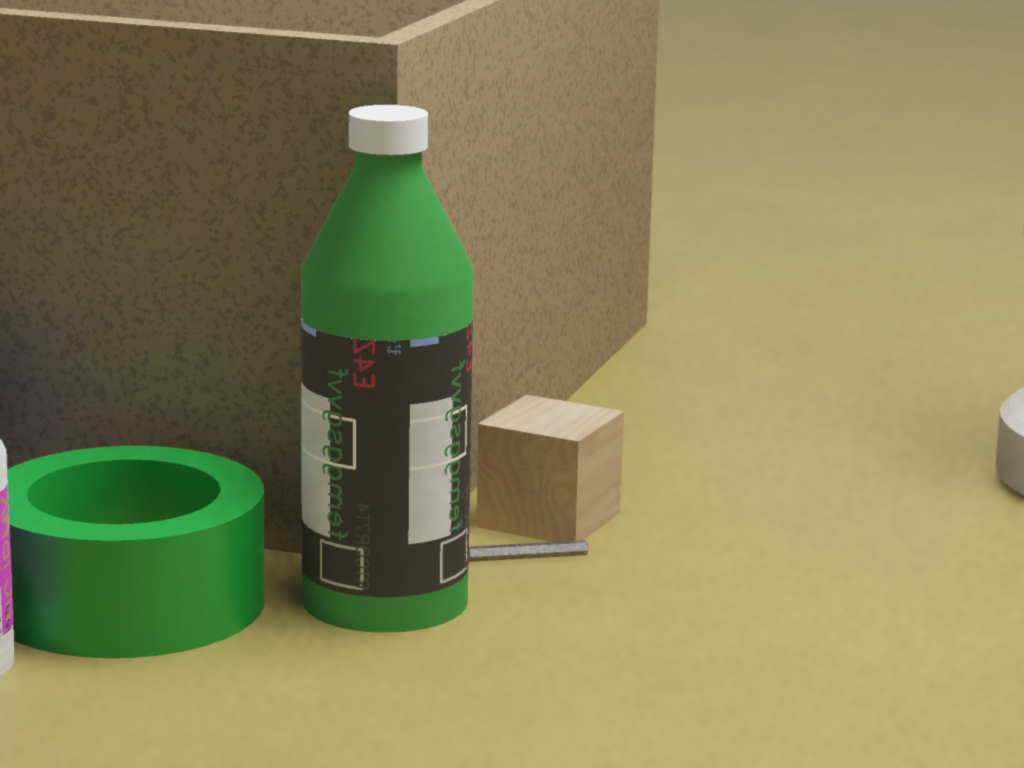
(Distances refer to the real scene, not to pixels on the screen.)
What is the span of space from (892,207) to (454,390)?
0.790 metres

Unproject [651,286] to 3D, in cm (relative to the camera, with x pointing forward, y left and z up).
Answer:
(151.2, -8.2, 5.8)

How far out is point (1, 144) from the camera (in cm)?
107.6

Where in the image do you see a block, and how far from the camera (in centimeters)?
(549,469), 109.6 centimeters

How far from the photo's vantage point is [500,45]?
113.1 cm

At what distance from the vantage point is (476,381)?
115.2cm

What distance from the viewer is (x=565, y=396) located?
1294 mm

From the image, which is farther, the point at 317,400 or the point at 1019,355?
the point at 1019,355

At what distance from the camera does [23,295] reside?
109.3 centimetres

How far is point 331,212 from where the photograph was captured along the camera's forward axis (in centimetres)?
98.5

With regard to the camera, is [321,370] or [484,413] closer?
[321,370]

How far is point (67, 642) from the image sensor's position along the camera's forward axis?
97.7 cm

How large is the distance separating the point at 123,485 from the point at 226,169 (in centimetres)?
13.6

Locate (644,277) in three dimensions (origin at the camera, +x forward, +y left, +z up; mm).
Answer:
(1420, -73, 59)

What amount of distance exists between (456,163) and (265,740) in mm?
293

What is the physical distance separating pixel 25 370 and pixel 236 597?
0.172 m

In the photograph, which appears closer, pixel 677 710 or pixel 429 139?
pixel 677 710

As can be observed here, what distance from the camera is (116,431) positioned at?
1097mm
